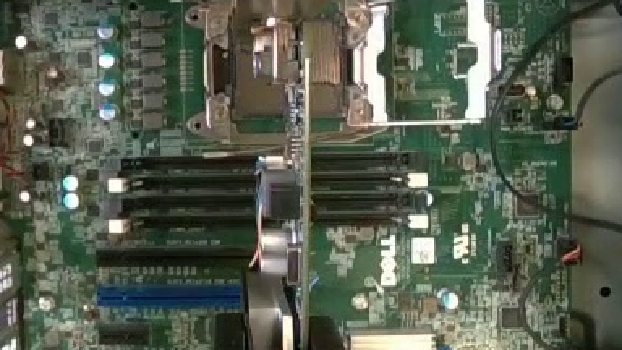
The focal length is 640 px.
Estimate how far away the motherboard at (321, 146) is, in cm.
32.7
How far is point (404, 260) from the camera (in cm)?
32.6
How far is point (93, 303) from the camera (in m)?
0.337
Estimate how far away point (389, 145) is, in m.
0.323
